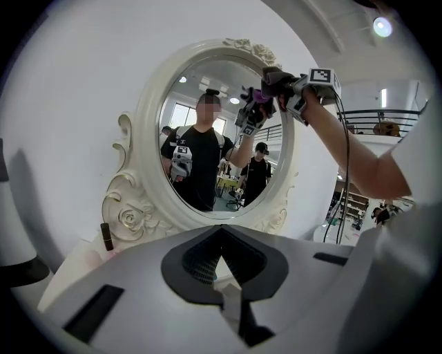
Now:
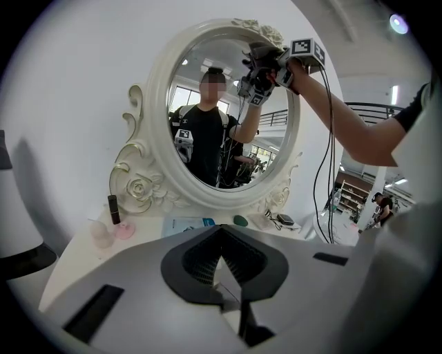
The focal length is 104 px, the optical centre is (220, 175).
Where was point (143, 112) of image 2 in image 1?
[133, 143]
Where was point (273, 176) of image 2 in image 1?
[269, 199]
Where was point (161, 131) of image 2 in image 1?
[150, 162]
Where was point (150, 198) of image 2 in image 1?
[142, 228]
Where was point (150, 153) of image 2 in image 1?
[140, 185]
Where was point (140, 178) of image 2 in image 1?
[131, 209]
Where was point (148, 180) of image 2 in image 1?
[139, 210]
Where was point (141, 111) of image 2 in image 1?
[131, 142]
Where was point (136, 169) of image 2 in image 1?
[127, 198]
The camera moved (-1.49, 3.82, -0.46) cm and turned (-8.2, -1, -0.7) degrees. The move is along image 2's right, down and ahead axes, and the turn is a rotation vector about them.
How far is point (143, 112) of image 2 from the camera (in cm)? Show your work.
In image 1: (133, 143)
Lens distortion: too large to triangulate
Depth ≈ 16.7 cm
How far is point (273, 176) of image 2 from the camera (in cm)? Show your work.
In image 1: (269, 199)
Lens distortion: small
Without the rotation = (269, 199) rotated by (8.2, 1, 0.7) degrees = (270, 184)
Parallax in y = 184 - 176 = 8 px, too small to triangulate
Depth ≈ 37.2 cm
